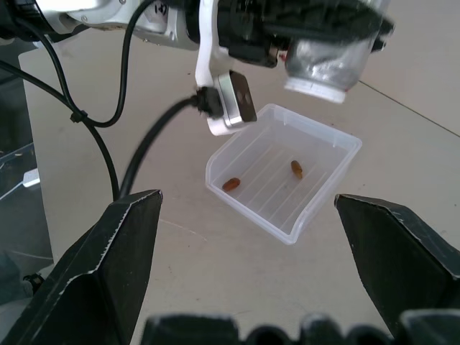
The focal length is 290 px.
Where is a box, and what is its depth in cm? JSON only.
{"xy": [283, 176], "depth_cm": 29.2}
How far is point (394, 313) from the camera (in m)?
0.073
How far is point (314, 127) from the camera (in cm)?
29.2
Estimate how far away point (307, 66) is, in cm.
15.8
